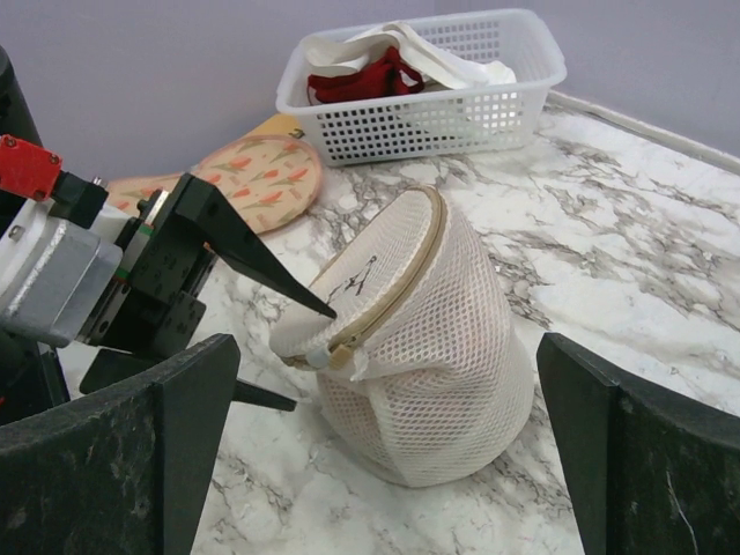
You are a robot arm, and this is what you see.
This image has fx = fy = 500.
**Are the gripper fingertips closer than 21 centimetres to the bag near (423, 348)?**
yes

